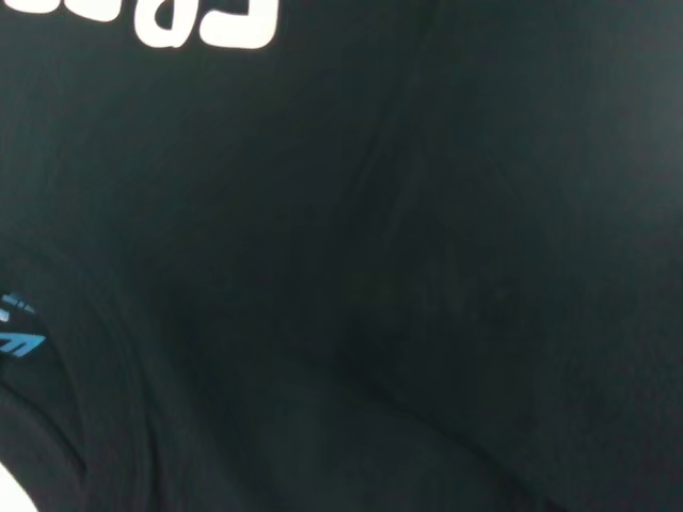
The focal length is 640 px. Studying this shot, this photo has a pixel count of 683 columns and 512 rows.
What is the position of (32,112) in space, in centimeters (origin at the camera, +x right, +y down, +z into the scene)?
(-14.3, -6.6, 29.5)

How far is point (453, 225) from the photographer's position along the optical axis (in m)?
0.21

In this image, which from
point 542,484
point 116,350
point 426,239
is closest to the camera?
point 542,484

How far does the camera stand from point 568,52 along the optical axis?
0.21 meters

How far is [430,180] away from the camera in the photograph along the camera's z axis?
219 mm

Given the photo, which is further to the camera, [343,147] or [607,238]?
[343,147]

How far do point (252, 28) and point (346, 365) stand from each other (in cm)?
13.9

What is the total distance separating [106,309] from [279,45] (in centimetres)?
12.5

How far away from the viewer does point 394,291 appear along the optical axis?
21.7cm

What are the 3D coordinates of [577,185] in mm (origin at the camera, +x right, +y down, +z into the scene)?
(71, -23, 201)

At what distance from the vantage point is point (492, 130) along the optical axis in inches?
8.44

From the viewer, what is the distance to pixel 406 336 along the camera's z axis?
0.698ft

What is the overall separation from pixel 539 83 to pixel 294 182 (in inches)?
3.59

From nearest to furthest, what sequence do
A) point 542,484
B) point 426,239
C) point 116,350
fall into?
point 542,484 → point 426,239 → point 116,350

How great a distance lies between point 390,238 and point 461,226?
2.5 centimetres

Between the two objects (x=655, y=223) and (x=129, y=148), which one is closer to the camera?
(x=655, y=223)

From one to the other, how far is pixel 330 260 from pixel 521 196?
68mm

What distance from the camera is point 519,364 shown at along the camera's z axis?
19.8 cm

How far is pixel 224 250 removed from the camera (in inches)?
9.63

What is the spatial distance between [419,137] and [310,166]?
0.04 meters

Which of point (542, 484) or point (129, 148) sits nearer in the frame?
point (542, 484)

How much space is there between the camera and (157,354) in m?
0.25

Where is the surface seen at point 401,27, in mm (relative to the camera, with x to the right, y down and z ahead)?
(19, -83, 234)
